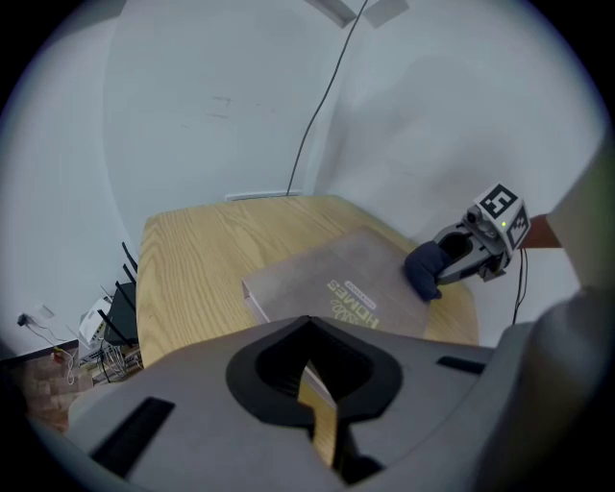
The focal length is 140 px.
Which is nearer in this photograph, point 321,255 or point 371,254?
point 321,255

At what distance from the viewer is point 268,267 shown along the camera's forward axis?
0.494 feet

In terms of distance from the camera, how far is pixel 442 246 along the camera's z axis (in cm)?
21.5

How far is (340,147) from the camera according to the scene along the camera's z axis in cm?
51.6

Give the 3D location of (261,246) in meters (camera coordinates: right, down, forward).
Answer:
(-0.072, 0.002, 0.228)

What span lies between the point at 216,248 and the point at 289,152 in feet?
1.473

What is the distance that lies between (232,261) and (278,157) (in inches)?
17.17

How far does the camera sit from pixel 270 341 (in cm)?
6.9

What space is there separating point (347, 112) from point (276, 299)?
668mm

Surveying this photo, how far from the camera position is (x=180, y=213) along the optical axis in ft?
0.778

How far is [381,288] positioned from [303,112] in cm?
57.6

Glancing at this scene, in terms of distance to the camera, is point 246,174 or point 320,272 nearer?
point 320,272

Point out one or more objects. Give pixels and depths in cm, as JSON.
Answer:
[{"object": "cloth", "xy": [423, 270], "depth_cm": 17.6}, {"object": "book", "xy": [335, 289], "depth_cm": 15.2}]

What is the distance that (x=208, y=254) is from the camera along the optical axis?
18.5 centimetres

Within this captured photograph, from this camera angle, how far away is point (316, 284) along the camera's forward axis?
0.151m

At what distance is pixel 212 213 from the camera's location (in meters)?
0.264

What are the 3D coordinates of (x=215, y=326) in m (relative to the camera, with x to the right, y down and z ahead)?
(-0.090, 0.080, 0.119)

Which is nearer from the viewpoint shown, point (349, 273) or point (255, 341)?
point (255, 341)
